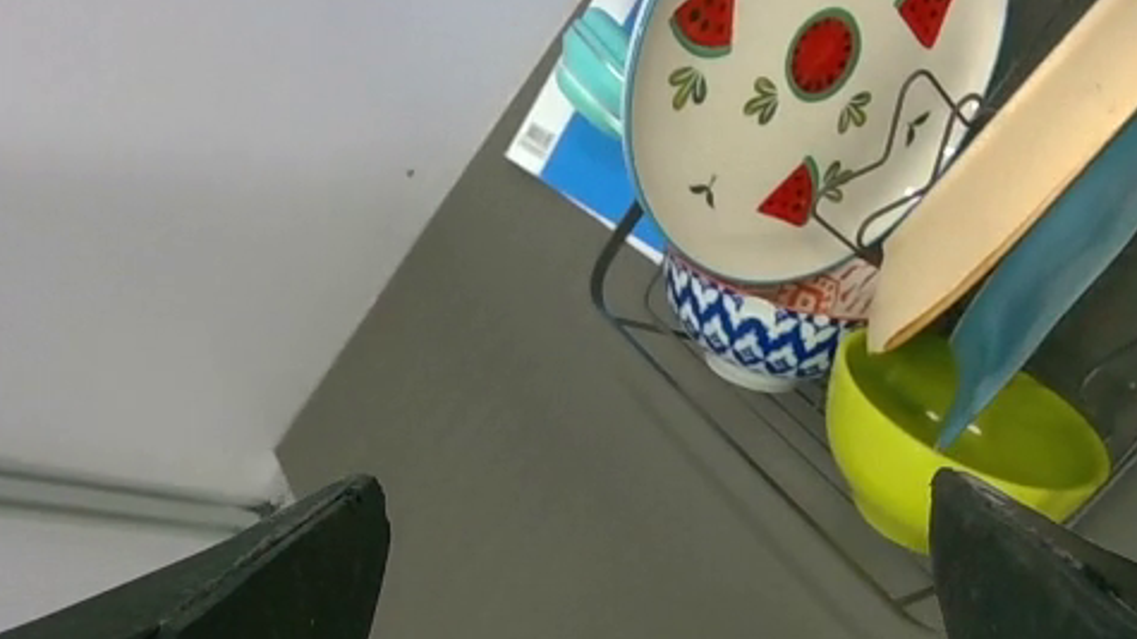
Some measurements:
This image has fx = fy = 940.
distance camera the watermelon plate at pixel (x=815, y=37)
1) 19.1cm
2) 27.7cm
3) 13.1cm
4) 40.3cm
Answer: 4
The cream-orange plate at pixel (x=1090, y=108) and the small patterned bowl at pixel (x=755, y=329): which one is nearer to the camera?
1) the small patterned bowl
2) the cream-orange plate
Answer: 2
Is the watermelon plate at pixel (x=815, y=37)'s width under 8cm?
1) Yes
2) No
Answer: 1
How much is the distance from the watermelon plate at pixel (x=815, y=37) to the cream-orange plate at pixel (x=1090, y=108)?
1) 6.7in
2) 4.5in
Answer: 1
